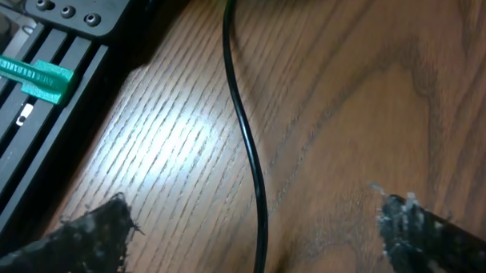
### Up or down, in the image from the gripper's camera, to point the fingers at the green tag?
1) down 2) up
2) up

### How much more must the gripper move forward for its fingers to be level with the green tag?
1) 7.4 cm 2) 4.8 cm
1) 7.4 cm

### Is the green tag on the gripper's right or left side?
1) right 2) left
2) left

